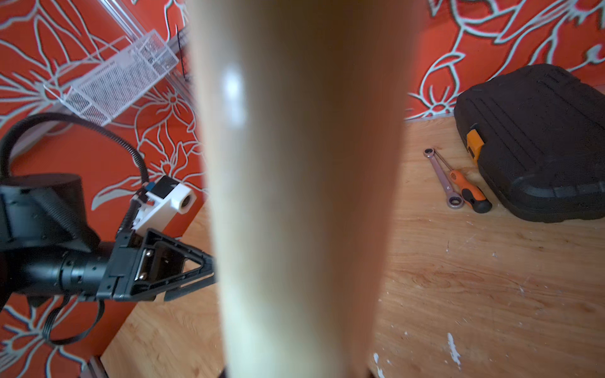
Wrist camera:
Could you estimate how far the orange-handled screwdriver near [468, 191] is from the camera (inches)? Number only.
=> 13.0
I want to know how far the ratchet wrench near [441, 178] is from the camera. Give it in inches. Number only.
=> 15.0
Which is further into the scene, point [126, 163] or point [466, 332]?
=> point [126, 163]
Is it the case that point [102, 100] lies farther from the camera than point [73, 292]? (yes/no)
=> yes
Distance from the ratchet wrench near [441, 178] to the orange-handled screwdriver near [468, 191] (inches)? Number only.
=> 2.3
